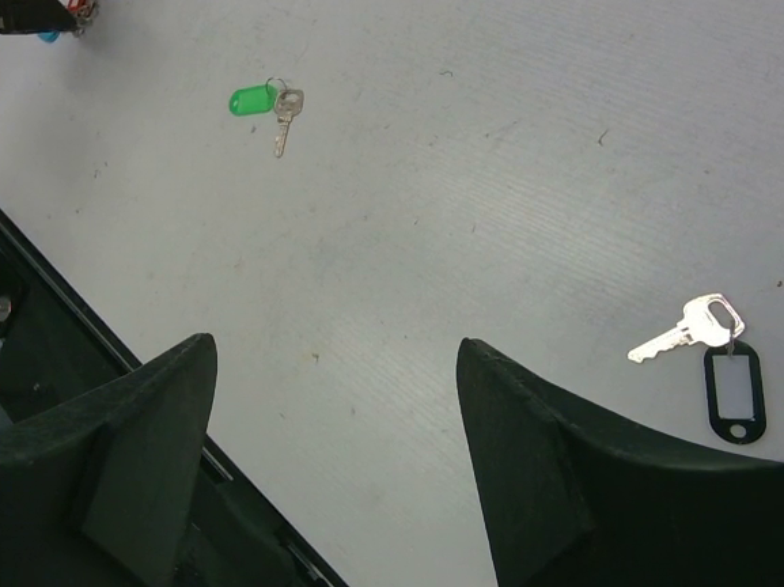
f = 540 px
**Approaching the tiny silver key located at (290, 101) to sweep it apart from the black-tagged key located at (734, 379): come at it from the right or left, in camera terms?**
right

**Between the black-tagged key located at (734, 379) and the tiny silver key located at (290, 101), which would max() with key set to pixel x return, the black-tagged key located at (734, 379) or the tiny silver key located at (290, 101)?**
the black-tagged key

